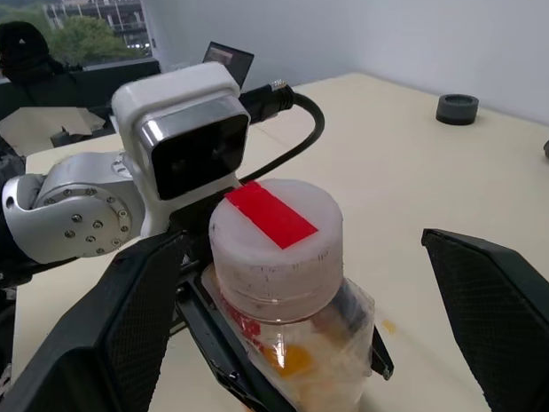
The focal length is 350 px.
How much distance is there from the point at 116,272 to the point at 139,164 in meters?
0.076

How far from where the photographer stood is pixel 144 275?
0.072 metres

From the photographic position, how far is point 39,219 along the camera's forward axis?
192 mm

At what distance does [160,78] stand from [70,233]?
4.86 inches

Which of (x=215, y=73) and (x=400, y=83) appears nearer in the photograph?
(x=215, y=73)

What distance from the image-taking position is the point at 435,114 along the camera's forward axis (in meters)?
0.623

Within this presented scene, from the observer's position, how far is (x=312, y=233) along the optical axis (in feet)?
0.327

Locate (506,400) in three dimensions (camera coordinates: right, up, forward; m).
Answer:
(0.046, -0.038, 0.069)

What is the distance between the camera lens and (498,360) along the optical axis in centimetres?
7.1

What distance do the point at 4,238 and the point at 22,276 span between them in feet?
0.106

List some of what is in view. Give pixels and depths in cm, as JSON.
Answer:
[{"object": "bottle", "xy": [278, 288], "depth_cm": 9.6}]

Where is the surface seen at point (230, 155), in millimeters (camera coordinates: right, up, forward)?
(-18, 20, 142)

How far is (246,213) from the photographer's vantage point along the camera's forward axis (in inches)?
4.64

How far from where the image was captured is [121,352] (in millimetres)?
61

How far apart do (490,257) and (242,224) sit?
0.068 m

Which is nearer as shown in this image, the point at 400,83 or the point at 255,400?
the point at 255,400

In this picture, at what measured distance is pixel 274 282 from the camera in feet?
0.313

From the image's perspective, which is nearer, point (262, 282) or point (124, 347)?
point (124, 347)
